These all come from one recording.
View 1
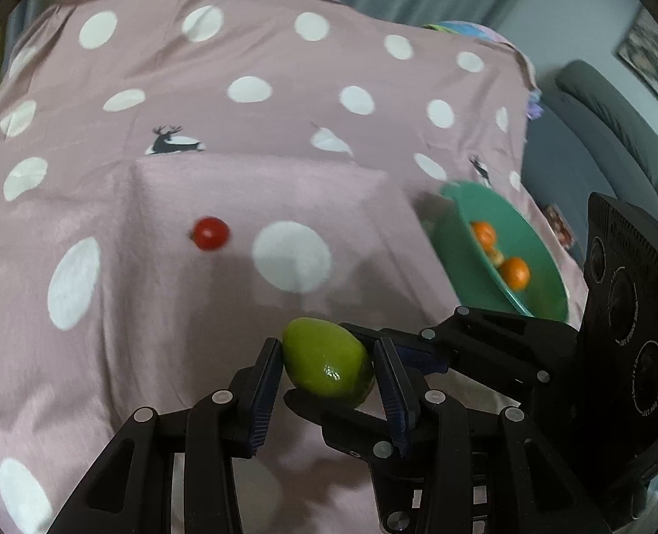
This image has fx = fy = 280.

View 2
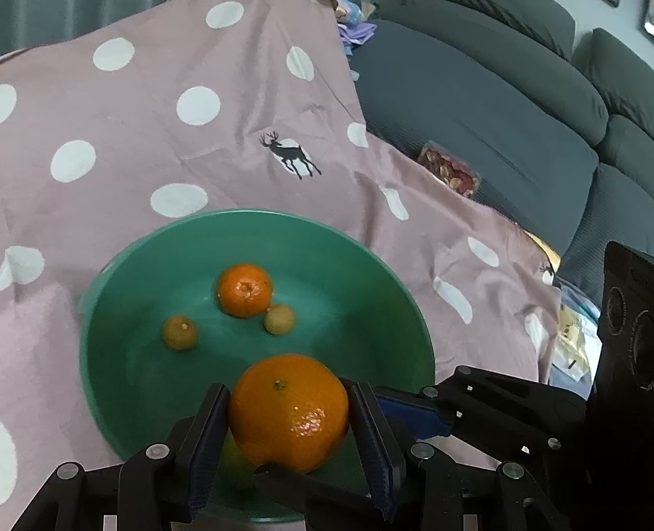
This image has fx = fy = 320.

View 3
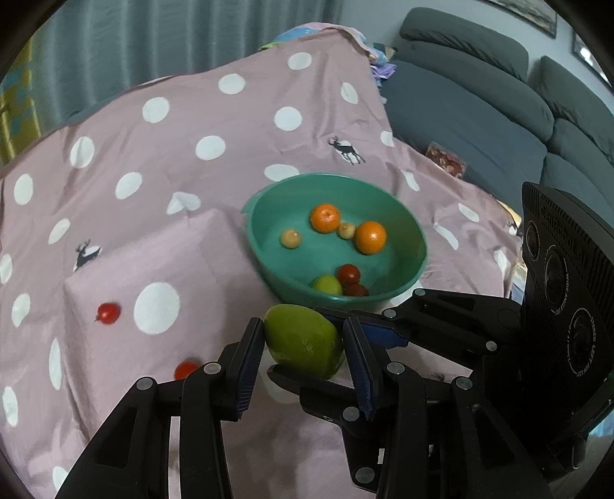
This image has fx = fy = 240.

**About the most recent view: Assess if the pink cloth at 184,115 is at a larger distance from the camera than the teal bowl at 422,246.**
Yes

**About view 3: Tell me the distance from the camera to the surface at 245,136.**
Roughly 485 millimetres

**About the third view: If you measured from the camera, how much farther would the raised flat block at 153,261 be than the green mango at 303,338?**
Roughly 168 millimetres

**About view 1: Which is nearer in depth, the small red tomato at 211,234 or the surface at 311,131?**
The small red tomato at 211,234

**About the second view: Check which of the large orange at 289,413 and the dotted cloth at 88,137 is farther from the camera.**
The dotted cloth

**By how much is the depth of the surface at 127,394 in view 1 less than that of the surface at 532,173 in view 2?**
422 millimetres

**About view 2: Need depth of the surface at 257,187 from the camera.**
Roughly 401 millimetres

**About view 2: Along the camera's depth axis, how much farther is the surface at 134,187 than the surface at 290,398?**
Roughly 238 millimetres

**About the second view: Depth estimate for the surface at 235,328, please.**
Roughly 243 millimetres

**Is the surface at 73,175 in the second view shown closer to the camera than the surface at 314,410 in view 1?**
No

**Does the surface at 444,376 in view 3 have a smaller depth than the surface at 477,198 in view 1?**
Yes

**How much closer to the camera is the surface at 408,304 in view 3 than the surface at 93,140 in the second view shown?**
203 millimetres

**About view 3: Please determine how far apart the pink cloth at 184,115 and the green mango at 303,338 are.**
Roughly 567 millimetres

